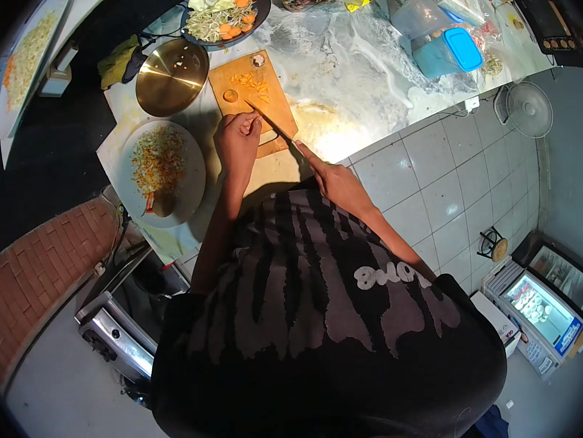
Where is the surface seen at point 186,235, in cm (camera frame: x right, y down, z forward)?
(-26.5, 4.1, 52.3)

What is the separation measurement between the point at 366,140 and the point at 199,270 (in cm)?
44.2

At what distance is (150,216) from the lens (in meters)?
0.490

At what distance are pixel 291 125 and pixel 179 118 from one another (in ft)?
0.869

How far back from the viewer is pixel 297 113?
44.0cm

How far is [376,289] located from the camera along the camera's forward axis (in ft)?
0.674

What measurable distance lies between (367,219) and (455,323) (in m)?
0.233

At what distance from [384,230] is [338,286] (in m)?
0.193

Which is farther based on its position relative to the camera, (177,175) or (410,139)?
(410,139)

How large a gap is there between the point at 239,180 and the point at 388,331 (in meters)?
0.342

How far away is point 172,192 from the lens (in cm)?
46.7

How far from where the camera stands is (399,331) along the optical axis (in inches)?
6.49

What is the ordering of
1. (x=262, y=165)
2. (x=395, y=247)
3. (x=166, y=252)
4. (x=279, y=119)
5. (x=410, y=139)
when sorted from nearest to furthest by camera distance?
1. (x=395, y=247)
2. (x=279, y=119)
3. (x=262, y=165)
4. (x=166, y=252)
5. (x=410, y=139)

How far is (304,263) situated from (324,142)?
0.321 meters

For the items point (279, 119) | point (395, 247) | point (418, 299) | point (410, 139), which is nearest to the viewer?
point (418, 299)

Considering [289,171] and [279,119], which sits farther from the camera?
[289,171]

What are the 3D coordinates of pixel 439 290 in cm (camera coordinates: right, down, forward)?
(15.9, 7.7, 19.4)

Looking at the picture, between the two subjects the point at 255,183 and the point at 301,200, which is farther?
the point at 255,183

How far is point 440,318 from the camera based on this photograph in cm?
16.5

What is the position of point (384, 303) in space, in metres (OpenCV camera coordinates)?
(0.089, 0.080, 0.191)

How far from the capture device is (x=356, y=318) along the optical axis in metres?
0.180

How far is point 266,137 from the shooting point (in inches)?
18.11

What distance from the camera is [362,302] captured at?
0.647 feet
